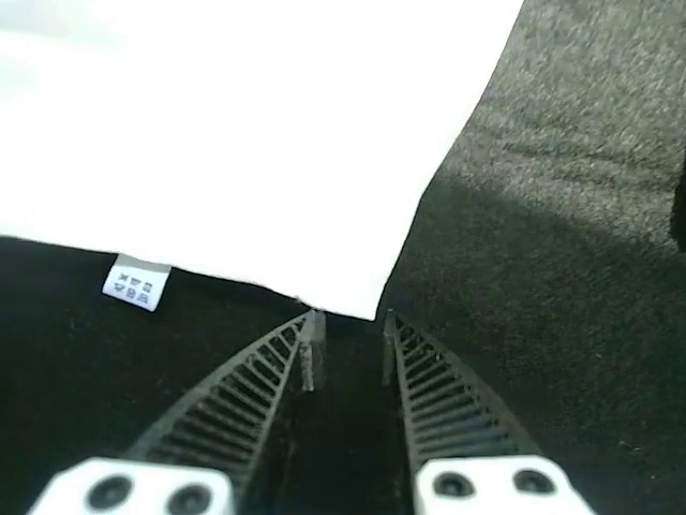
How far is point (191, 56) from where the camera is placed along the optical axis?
5.77 inches

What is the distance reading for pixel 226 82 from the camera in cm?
14.8

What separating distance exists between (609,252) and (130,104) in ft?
0.512

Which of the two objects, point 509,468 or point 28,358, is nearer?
point 509,468

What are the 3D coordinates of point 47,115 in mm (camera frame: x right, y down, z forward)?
(-87, -40, 146)

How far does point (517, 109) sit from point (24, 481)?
0.633ft

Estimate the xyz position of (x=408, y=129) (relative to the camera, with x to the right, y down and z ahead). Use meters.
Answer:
(0.021, -0.037, 0.150)

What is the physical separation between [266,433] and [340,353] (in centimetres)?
6.6

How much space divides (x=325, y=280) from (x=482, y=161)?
0.202 ft

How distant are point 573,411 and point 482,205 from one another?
76 millimetres

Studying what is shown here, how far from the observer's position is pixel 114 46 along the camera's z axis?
14.5 cm

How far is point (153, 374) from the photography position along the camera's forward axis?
0.500ft

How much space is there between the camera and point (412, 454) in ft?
0.277

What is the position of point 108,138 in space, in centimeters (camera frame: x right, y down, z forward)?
(-7.0, -3.4, 14.8)

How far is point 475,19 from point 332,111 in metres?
0.051

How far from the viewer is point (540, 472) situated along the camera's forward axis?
77mm

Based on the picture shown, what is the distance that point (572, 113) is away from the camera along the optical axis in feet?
0.498

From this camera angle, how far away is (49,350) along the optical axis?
150 millimetres

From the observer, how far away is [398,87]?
0.149 meters

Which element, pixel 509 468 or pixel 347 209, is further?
pixel 347 209
